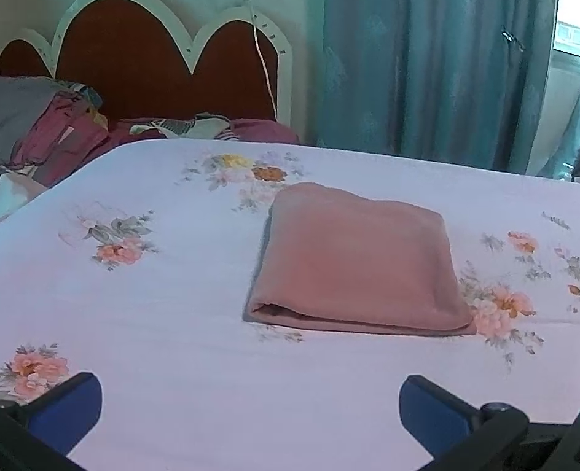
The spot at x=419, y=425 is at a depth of 12 centimeters.
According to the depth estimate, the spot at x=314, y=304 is 45 centimeters from the camera.
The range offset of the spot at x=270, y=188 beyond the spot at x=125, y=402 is 39 centimeters.
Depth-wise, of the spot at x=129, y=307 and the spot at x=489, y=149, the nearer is the spot at x=129, y=307.
